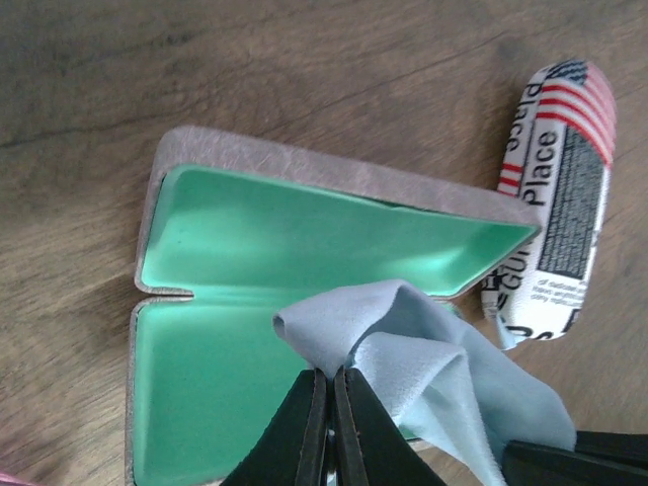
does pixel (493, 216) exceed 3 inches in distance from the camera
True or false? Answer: True
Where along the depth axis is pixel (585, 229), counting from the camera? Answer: 8.6 inches
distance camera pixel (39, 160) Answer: 5.2 inches
